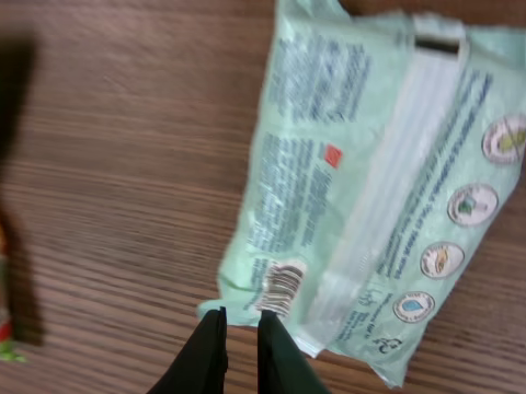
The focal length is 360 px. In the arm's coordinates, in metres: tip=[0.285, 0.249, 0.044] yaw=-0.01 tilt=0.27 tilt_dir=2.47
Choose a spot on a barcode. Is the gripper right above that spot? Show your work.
Barcode: pixel (286, 273)
Spot straight below the gripper: (260, 273)
Gap right in the image ~ 0.009 m
Gap up in the image ~ 0.001 m
Image right, in the arm's axes = (cos(yaw), sin(yaw)) = (cos(-0.01), sin(-0.01)) = (1.000, -0.010)
Image up, in the arm's axes = (-sin(yaw), cos(yaw)) = (0.010, 1.000)
Move = gap right * image right + gap up * image up = 0.009 * (1.000, -0.010) + 0.001 * (0.010, 1.000) = (0.009, 0.001) m
New position = tip + move = (0.285, 0.249) + (0.009, 0.001) = (0.294, 0.250) m
Distance to move = sqrt(0.009**2 + 0.001**2) = 0.009 m
Lined up (within 0.02 m)? 0.009 < 0.02, so yes
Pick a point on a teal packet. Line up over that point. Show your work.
Teal packet: pixel (406, 97)
Spot straight below the gripper: (260, 273)
Gap right in the image ~ 0.039 m
Gap up in the image ~ 0.059 m
Image right, in the arm's axes = (cos(yaw), sin(yaw)) = (cos(-0.01), sin(-0.01)) = (1.000, -0.010)
Image up, in the arm's axes = (-sin(yaw), cos(yaw)) = (0.010, 1.000)
Move = gap right * image right + gap up * image up = 0.039 * (1.000, -0.010) + 0.059 * (0.010, 1.000) = (0.040, 0.059) m
New position = tip + move = (0.285, 0.249) + (0.040, 0.059) = (0.325, 0.308) m
Distance to move = sqrt(0.040**2 + 0.059**2) = 0.071 m
Lined up already (within 0.02 m)? 0.071 >= 0.02, so no
